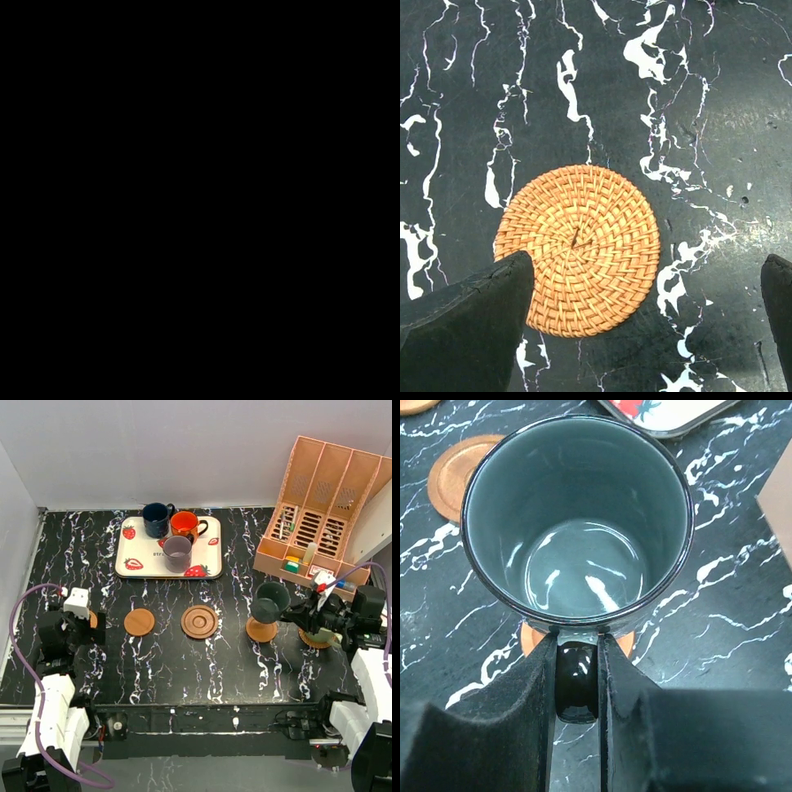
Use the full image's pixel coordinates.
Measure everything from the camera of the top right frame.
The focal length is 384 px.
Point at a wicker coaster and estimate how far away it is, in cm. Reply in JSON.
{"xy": [579, 251], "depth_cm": 21.7}
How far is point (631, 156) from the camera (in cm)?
23.3
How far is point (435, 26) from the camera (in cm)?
26.7
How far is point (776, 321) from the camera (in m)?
0.132
